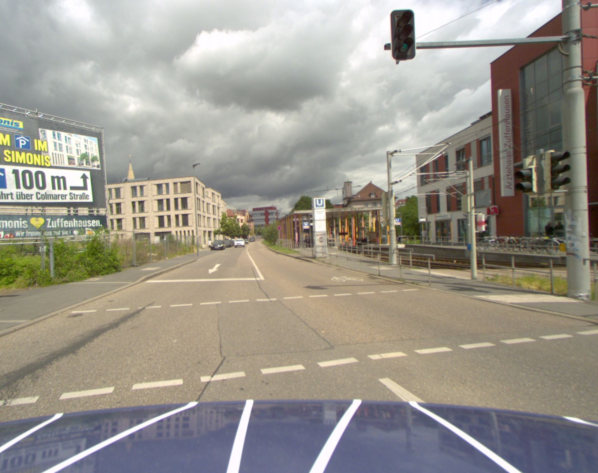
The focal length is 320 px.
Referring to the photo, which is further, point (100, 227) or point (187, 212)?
point (187, 212)

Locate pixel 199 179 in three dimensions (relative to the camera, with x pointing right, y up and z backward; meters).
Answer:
(-21.56, 12.05, -65.44)

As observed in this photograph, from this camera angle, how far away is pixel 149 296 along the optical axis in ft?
29.8

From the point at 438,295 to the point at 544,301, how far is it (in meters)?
2.12

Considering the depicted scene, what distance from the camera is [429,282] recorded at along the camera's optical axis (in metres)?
11.7

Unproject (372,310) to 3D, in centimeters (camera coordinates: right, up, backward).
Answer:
(155, -167, -745)

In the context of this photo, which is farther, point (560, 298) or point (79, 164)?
point (79, 164)

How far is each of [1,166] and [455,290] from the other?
17.5 m

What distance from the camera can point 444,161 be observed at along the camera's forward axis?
4167 centimetres

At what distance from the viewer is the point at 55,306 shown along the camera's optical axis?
7.27 m

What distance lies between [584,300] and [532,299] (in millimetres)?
888

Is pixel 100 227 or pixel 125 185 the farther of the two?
pixel 125 185

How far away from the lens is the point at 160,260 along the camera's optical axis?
21.5 meters

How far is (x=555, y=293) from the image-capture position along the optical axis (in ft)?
29.6

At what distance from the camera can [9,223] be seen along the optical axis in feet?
38.6

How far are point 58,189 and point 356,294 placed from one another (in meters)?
14.0

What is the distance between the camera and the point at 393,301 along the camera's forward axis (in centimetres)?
848

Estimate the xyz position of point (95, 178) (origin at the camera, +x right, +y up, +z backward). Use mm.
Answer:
(-10542, 2963, -14952)

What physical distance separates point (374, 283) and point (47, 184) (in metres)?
14.7

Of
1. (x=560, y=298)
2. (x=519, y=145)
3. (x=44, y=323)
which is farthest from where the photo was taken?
(x=519, y=145)

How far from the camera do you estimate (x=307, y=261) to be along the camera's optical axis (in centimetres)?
2087

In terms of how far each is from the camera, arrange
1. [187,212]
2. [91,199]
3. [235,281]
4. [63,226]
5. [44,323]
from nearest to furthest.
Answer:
1. [44,323]
2. [235,281]
3. [63,226]
4. [91,199]
5. [187,212]

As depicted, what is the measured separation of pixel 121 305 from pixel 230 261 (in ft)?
45.2
